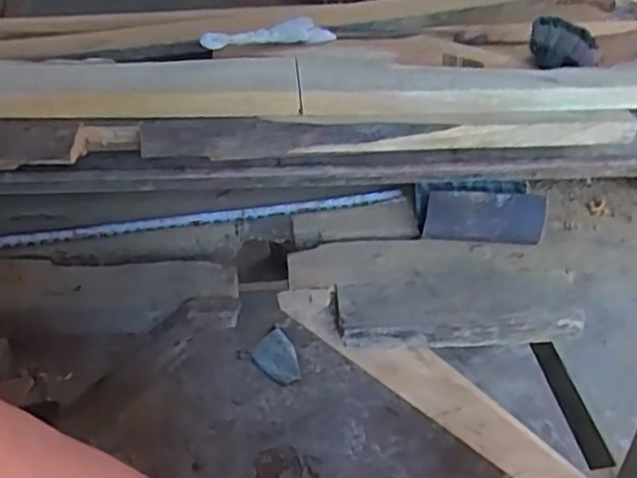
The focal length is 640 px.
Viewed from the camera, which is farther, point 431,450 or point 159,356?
point 431,450

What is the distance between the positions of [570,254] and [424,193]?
0.137 meters

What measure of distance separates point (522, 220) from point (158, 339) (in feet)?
1.042

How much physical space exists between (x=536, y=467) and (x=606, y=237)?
0.259m

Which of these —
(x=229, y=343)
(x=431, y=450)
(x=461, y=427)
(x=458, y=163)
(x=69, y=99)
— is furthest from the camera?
(x=229, y=343)

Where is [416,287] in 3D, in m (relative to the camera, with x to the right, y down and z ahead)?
(0.079, 0.039, 0.521)

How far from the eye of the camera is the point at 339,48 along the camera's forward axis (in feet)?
1.913

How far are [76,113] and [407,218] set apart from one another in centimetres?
29.6

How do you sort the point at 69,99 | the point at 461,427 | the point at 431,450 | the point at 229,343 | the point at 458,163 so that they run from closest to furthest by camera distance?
the point at 69,99 < the point at 458,163 < the point at 461,427 < the point at 431,450 < the point at 229,343

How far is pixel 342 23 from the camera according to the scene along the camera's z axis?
66.2 centimetres

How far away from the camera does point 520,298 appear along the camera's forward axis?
515 mm

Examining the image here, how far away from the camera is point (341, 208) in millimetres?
611

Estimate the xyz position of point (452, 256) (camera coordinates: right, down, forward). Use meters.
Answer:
(0.115, 0.015, 0.553)

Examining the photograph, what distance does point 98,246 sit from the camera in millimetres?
566

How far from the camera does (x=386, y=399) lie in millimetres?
1209

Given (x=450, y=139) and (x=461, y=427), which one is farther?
(x=461, y=427)

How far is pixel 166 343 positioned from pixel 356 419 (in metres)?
0.758

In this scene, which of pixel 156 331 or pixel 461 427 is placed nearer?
pixel 156 331

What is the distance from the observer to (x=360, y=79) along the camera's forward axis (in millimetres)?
521

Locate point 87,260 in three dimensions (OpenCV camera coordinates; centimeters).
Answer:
(-20.2, 1.9, 56.4)

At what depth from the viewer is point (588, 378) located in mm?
1353

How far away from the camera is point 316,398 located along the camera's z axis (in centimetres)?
123.4

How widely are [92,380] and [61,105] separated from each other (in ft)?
0.728
